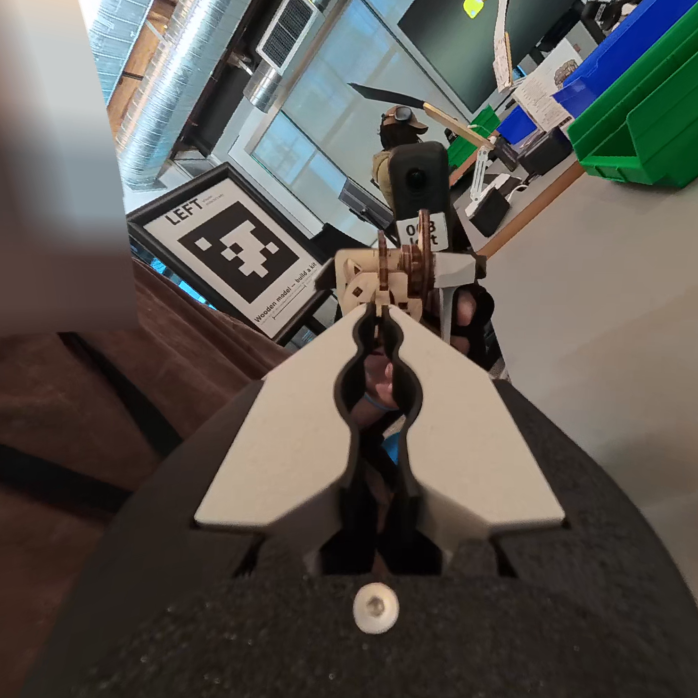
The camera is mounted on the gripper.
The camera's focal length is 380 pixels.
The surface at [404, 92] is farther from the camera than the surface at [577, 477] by 4.49m.
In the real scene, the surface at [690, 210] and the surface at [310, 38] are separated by 4.75m, point to point.
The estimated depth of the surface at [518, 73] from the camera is 3.92m.
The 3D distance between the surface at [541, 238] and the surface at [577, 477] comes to 0.63m.
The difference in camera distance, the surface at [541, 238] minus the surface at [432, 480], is 0.53m.
